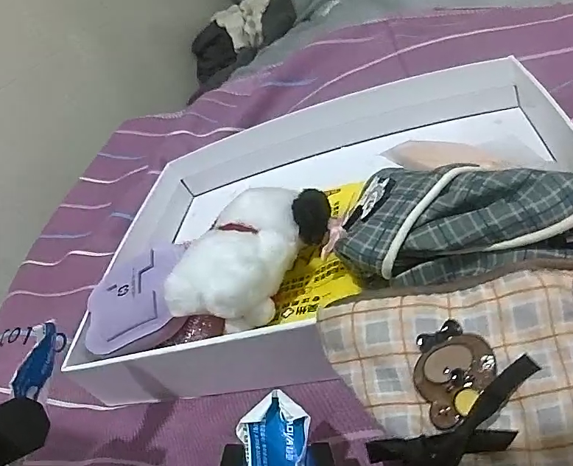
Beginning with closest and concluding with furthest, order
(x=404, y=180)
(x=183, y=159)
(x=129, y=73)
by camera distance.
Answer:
(x=404, y=180)
(x=183, y=159)
(x=129, y=73)

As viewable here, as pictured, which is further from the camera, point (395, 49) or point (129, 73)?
point (129, 73)

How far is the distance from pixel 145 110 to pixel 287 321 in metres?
0.650

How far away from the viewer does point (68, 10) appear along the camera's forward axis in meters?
0.606

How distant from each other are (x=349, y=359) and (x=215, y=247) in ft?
0.265

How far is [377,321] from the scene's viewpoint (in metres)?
0.122

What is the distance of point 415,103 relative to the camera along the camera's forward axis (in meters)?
0.284

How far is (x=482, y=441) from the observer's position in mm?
90

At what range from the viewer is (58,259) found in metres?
0.333

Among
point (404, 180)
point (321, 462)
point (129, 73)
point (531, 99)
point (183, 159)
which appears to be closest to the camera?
point (321, 462)

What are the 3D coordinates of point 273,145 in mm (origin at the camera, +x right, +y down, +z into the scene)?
(-9, -64, 324)

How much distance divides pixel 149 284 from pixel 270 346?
8.6cm

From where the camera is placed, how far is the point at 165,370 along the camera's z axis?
18.5cm

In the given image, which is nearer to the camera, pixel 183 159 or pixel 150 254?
pixel 150 254

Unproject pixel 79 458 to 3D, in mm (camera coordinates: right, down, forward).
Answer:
(-102, 105, 182)

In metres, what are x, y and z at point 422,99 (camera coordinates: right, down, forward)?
(0.088, -0.091, 0.281)

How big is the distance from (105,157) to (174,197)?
17.3 cm

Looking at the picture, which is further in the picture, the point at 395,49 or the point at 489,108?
the point at 395,49

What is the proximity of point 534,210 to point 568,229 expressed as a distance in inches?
0.52

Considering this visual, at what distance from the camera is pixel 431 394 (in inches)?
4.13

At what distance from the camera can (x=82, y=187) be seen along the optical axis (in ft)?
1.391

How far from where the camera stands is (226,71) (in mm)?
786

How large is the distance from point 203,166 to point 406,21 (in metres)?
0.239
